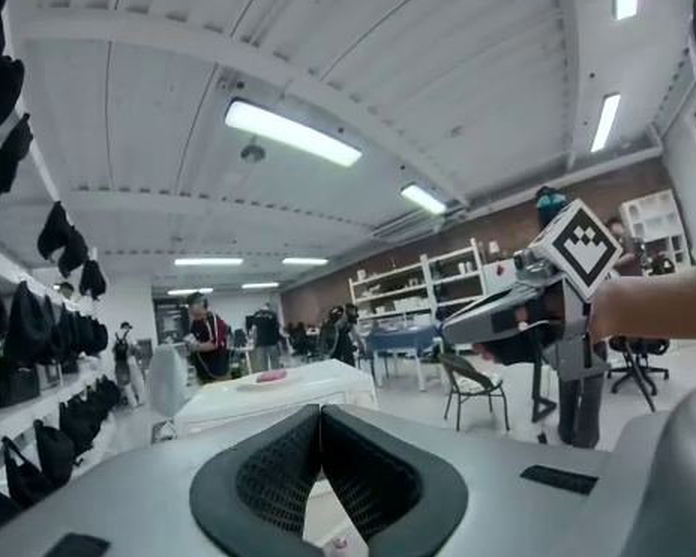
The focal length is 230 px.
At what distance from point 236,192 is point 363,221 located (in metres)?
2.569

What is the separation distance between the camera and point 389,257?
206.68 inches

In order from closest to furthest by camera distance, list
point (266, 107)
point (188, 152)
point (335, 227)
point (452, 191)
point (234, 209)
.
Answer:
point (266, 107)
point (188, 152)
point (234, 209)
point (452, 191)
point (335, 227)

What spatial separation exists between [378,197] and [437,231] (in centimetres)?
154.9

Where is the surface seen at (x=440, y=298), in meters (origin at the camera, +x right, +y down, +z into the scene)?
(1.792, 0.362, 4.324)

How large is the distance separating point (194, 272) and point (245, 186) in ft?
9.179

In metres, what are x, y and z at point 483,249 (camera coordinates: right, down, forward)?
(2.575, -0.557, 4.084)

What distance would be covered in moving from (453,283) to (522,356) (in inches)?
173.83

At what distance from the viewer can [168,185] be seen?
82.16 inches

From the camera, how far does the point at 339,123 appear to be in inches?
80.18

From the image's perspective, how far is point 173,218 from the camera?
106.06 inches

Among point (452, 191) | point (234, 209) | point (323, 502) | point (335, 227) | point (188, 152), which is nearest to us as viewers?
point (323, 502)

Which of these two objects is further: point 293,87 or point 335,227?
point 335,227

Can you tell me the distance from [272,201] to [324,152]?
5.286 feet

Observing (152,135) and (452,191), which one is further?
(452,191)

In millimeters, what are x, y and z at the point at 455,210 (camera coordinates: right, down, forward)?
(2066, -1299, 4195)

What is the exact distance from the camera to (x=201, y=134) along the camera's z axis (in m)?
1.637

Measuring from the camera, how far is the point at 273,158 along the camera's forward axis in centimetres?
230.4

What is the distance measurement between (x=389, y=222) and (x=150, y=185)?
410.0 cm

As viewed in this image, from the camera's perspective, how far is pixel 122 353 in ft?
9.690

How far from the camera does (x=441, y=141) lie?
8.327ft

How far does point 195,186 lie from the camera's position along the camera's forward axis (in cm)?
229.6

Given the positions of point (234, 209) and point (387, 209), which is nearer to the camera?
point (234, 209)
